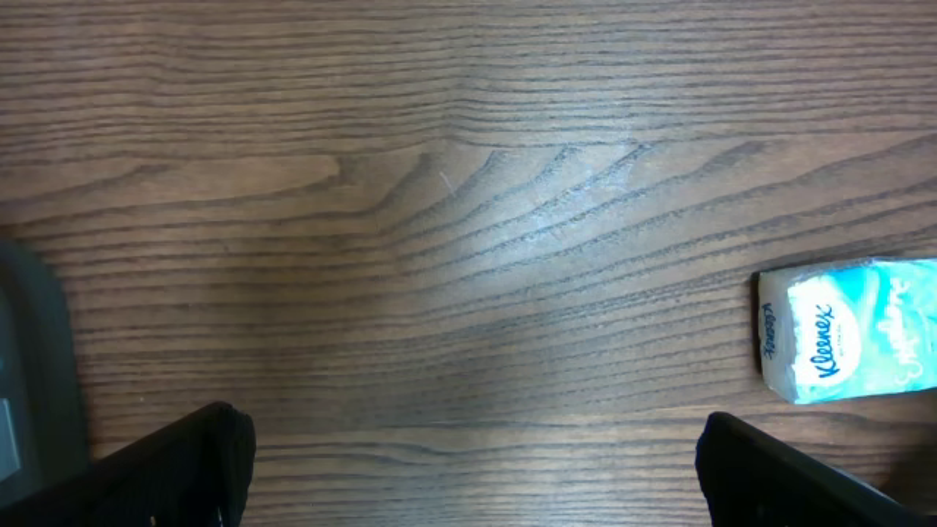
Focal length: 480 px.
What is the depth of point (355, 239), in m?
0.207
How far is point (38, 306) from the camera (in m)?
0.187
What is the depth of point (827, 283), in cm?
18.6
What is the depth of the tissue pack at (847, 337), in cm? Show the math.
Physical span ≈ 5.4 cm
Edge pixels: (847, 262), (847, 397)
Span in pixels = 397 - 262 = 135 px
Depth = focal length * physical span / span in pixels = 480 * 5.4 / 135 = 19.2 cm
